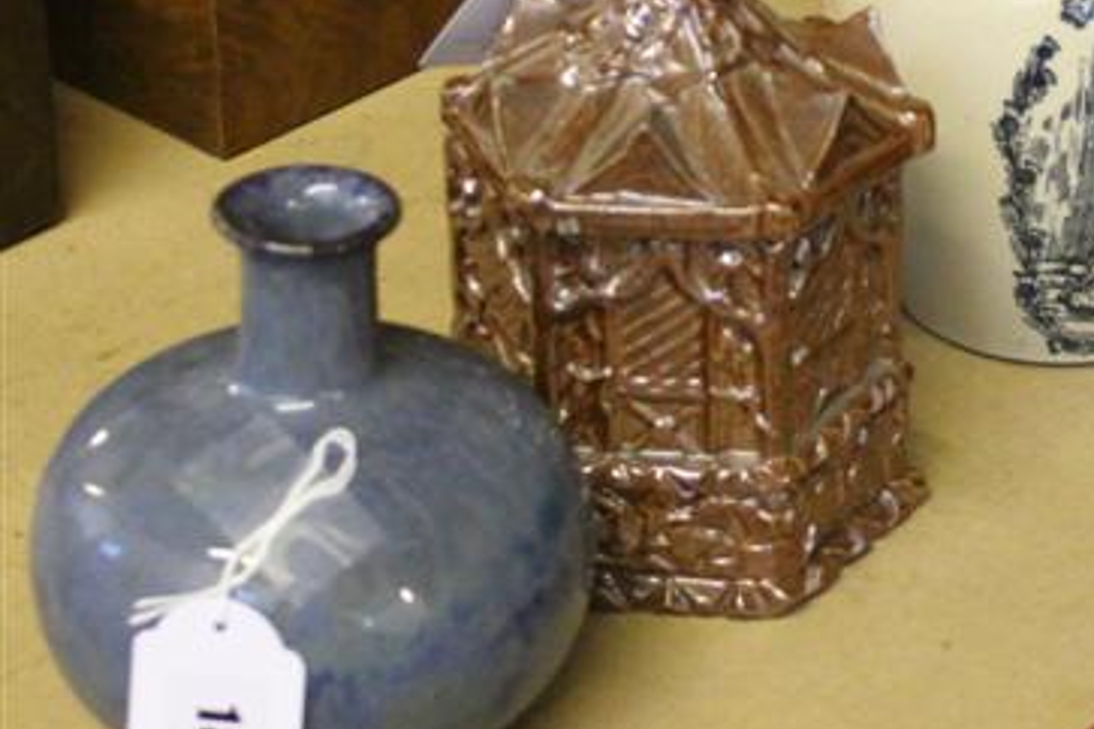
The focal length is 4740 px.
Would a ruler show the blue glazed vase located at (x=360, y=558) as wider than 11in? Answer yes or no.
No.
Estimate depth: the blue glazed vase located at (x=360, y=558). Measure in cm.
107.6cm.
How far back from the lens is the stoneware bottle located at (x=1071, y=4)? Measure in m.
1.224m.
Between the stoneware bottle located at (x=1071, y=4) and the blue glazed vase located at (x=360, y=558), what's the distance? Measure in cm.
25.9cm.
